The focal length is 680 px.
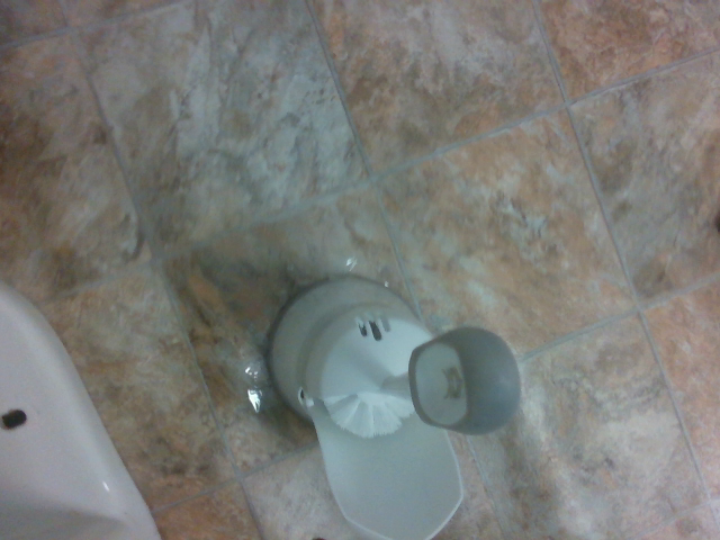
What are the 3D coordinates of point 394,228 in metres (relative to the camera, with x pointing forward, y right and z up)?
(0.616, 0.029, 0.031)

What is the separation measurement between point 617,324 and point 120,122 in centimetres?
48.2

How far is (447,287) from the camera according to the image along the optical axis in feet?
2.038

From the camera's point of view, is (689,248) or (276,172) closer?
(276,172)

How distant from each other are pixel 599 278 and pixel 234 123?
0.363 meters

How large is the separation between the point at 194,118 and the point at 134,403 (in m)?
0.248

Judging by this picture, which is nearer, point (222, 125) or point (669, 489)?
point (222, 125)

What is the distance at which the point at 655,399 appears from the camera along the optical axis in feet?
2.137

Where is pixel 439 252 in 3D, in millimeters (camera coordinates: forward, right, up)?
(621, 70, 10)

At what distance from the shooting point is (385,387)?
41.5 cm

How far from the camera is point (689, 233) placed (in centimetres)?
66.0

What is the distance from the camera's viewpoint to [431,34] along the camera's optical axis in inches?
24.47

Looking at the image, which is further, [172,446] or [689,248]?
[689,248]

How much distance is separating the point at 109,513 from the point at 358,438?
216mm

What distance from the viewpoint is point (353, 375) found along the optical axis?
0.426m

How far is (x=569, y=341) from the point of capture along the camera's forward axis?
0.638 meters

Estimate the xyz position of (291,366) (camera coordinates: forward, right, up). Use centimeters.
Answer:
(54.5, -5.6, -8.2)

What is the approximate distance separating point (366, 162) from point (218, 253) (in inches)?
6.04

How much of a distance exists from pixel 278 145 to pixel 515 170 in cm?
21.9

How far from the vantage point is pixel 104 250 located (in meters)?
0.578

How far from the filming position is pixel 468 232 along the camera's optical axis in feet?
2.051
